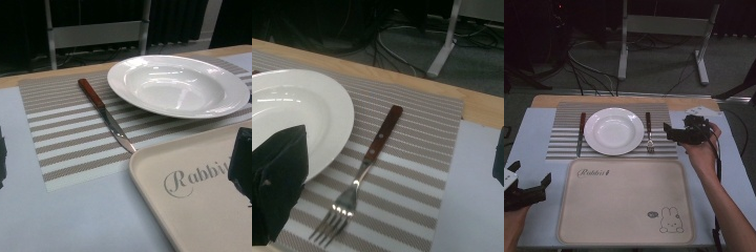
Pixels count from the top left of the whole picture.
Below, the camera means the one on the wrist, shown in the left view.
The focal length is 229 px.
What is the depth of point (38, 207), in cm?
21.9
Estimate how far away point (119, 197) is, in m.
0.227
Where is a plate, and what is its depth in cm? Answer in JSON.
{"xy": [178, 85], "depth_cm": 40.5}
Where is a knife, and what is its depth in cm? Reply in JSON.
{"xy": [107, 114], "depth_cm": 33.6}
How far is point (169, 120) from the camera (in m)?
0.330
